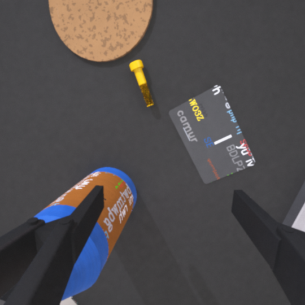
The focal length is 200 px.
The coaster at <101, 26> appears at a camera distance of 7.5 inches.
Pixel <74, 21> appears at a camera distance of 7.6 inches.
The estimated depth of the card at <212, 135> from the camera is 7.9 inches.
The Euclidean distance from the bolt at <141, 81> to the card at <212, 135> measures 3.4 inches.
